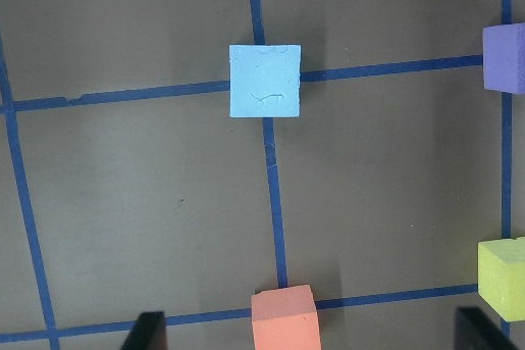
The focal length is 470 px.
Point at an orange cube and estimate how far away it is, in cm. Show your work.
Pixel: (284, 316)
Edge pixels: (254, 335), (318, 326)
Span in pixels = √((318 - 254)² + (335 - 326)²) = 65 px
True span ≈ 5.8 cm
Distance = focal length · true span / span in pixels = 470 · 5.8 / 65 = 41.9 cm
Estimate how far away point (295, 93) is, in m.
0.390
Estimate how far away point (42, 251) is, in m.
0.467
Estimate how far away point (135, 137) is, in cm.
44.9
